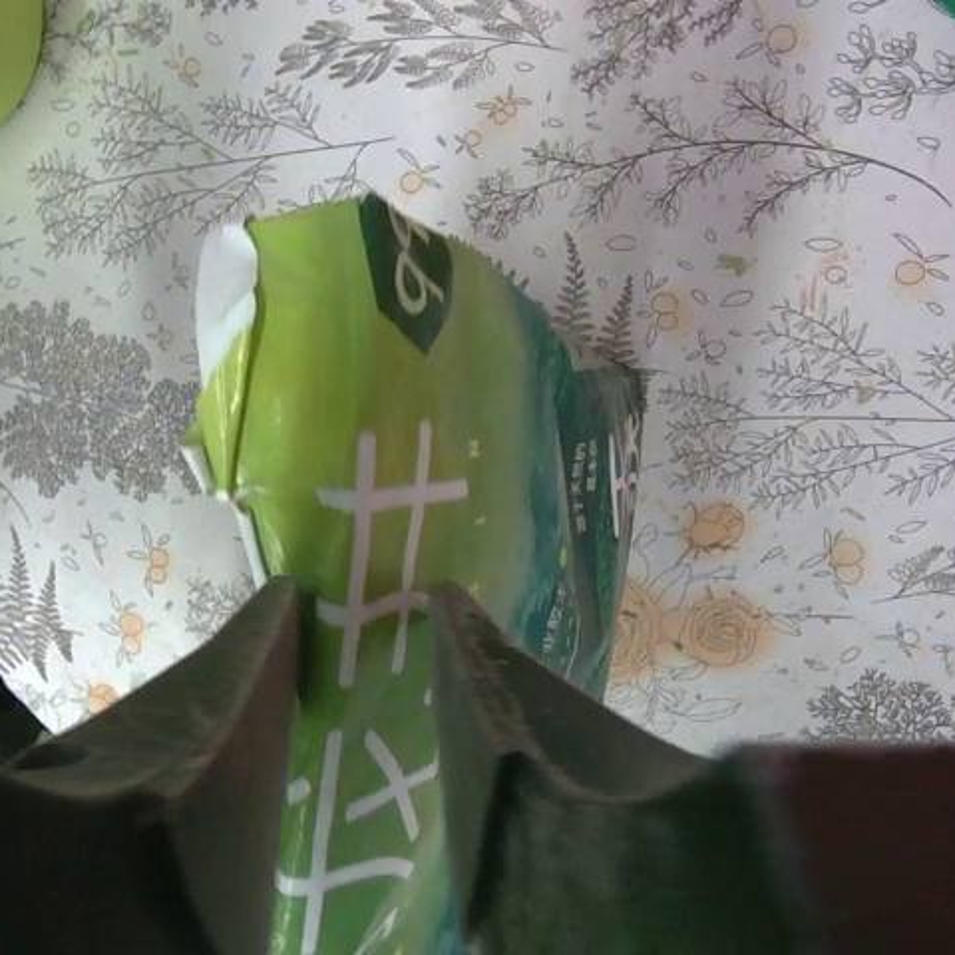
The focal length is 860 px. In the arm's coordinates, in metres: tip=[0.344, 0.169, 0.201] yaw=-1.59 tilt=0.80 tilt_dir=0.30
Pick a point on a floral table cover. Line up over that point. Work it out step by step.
Floral table cover: pixel (761, 184)
Where the gripper would land: (363, 593)
Error right in the image ≈ 0.080 m
Error up in the image ≈ 0.103 m
Image right, in the arm's axes = (cos(yaw), sin(yaw)) = (cos(-1.59), sin(-1.59)) = (-0.019, -1.000)
Image up, in the arm's axes = (-sin(yaw), cos(yaw)) = (1.000, -0.019)
Move = error right × image right + error up × image up = 0.080 × (-0.019, -1.000) + 0.103 × (1.000, -0.019) = (0.101, -0.082) m
New position = tip + move = (0.344, 0.169) + (0.101, -0.082) = (0.445, 0.087) m
Distance to move = √(0.101² + (-0.082)²) = 0.130 m
Lined up before the move (within 0.02 m)? 0.130 ≥ 0.02, so no
